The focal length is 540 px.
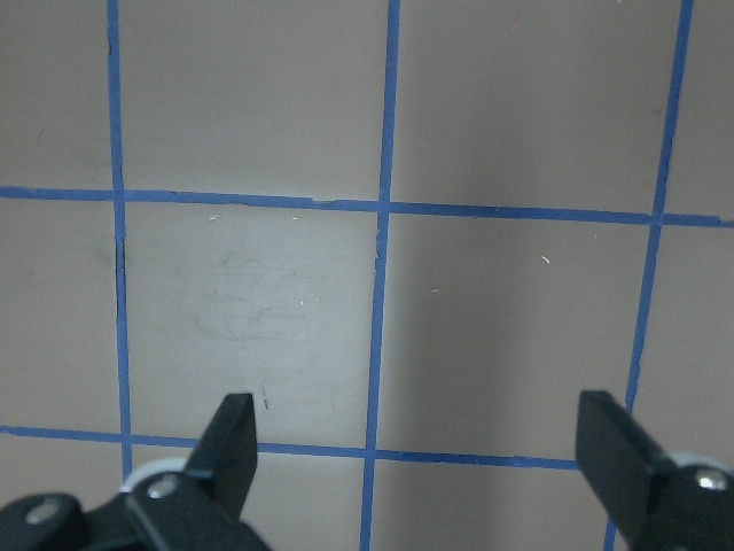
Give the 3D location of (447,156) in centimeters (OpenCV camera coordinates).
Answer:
(6.2, -10.1, 46.5)

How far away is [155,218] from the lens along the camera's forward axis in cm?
48.4

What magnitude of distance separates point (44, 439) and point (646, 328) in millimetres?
585

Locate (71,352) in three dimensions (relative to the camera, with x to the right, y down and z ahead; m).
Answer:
(-0.290, 0.075, 0.510)

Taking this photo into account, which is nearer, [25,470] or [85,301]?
[85,301]

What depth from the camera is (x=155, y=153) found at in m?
0.47

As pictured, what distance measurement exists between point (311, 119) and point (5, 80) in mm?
271

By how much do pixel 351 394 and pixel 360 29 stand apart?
1.063 ft

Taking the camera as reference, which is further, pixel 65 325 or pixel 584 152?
pixel 65 325

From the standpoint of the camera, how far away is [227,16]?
0.45 m

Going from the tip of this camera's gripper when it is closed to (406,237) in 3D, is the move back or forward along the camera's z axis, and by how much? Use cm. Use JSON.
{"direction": "forward", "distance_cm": 32.0}

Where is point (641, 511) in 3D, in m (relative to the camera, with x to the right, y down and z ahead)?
(0.053, 0.047, 0.107)

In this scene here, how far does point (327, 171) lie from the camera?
47.1cm

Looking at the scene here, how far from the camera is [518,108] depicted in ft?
1.49

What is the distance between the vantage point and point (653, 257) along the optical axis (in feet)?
1.56

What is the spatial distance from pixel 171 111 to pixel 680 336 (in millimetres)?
496

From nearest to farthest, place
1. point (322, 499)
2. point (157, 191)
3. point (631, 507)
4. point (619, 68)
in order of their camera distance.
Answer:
point (631, 507)
point (619, 68)
point (157, 191)
point (322, 499)

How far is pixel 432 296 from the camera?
488 mm

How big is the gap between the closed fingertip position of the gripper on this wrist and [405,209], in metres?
0.33

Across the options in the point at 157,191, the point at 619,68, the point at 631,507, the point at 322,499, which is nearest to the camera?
the point at 631,507

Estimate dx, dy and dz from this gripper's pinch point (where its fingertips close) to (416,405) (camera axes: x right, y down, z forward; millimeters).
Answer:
(27, 86, 348)

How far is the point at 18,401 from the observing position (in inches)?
20.50

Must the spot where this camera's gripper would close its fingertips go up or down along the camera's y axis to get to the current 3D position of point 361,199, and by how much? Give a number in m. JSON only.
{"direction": "up", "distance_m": 0.104}

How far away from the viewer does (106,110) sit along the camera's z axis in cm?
46.8

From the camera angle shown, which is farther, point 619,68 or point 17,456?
point 17,456

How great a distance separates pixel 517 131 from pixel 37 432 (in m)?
0.54

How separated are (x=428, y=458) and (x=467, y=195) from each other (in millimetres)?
252
